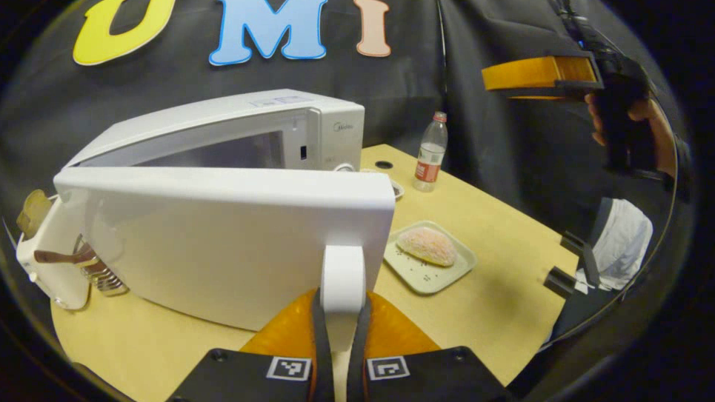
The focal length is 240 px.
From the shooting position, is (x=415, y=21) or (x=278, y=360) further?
(x=415, y=21)

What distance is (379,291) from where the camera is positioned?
34.0 cm

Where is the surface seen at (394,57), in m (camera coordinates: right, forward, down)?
(0.155, 0.753, -0.626)

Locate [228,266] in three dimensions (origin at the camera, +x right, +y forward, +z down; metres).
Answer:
(-0.094, 0.151, 0.056)

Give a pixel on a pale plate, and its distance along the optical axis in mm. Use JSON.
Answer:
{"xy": [418, 279], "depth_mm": 360}

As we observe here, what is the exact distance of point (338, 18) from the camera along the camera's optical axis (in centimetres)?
55.1

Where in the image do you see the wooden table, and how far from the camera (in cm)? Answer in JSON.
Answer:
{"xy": [503, 303], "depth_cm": 31.4}

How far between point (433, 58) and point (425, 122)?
35.7cm

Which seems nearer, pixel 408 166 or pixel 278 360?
pixel 278 360

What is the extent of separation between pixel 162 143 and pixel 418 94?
3.179 feet

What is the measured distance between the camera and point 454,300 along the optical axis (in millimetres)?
328

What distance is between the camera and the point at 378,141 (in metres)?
0.881

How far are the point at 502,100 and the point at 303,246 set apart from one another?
1.003 m

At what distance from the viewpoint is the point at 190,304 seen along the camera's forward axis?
7.70 inches

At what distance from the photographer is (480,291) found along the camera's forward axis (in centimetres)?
34.2

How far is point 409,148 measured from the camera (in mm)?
1002

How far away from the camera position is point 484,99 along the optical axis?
2.609ft

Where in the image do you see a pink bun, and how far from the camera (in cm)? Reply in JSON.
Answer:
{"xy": [427, 245], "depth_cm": 41.0}

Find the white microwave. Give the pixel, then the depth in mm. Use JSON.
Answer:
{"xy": [214, 122], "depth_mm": 219}

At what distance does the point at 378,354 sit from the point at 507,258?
461 millimetres

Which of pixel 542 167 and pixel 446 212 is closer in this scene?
pixel 446 212
